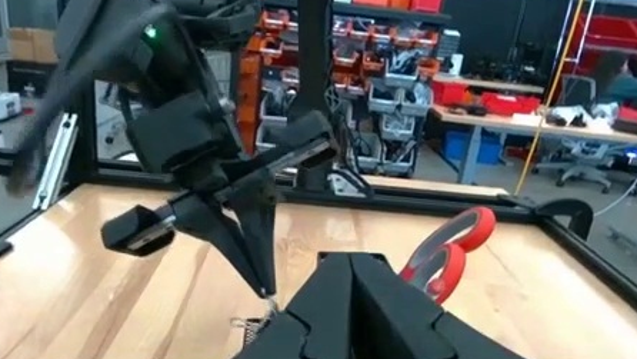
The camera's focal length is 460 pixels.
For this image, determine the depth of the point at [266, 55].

2.34 m

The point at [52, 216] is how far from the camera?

0.57 m

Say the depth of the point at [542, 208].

0.74 m

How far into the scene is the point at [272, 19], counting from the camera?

2.27 m

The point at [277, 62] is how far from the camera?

2.34 m

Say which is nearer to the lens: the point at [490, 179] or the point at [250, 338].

the point at [250, 338]

